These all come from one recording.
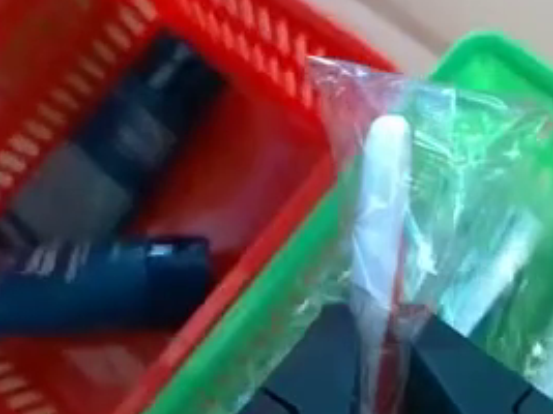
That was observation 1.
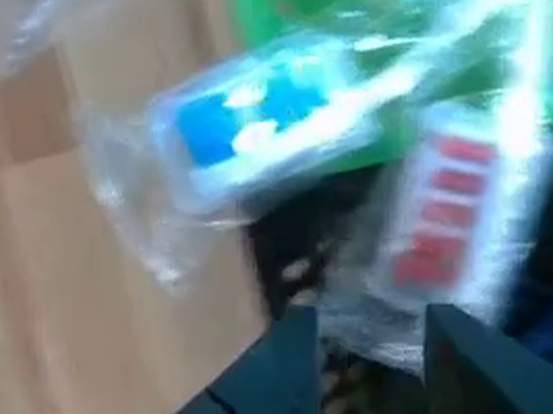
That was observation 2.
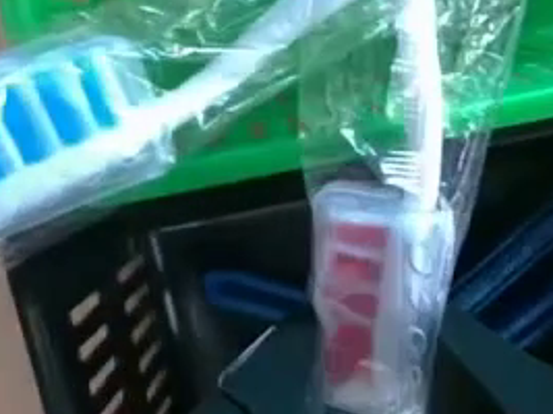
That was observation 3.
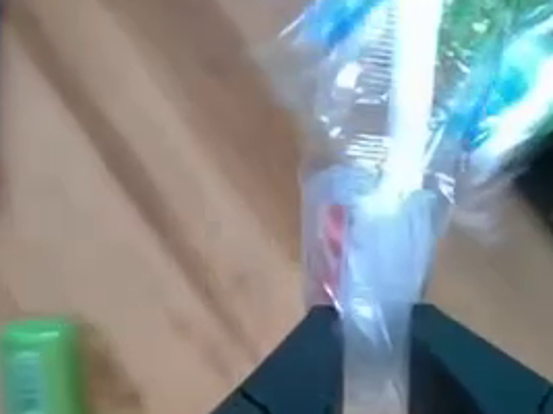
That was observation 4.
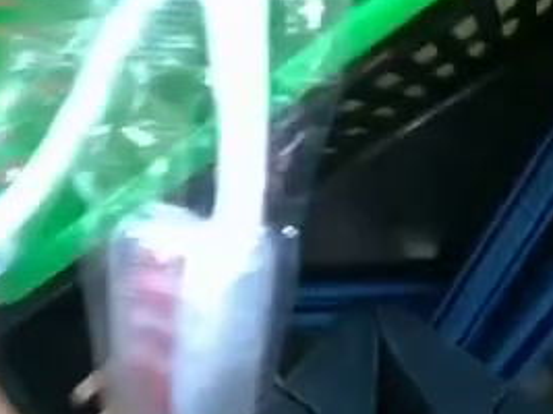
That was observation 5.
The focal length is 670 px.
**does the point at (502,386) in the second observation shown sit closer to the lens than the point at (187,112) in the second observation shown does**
yep

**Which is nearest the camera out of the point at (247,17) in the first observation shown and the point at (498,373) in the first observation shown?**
the point at (498,373) in the first observation shown

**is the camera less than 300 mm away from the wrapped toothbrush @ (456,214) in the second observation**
yep

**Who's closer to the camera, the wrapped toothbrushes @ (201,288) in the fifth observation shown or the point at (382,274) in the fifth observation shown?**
the wrapped toothbrushes @ (201,288) in the fifth observation shown

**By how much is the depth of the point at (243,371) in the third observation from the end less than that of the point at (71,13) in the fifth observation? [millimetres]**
25 mm

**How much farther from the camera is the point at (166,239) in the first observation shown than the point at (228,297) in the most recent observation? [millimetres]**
100 mm

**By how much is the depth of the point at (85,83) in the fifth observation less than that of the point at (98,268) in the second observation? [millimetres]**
99 mm

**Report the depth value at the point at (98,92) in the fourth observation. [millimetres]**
297 mm

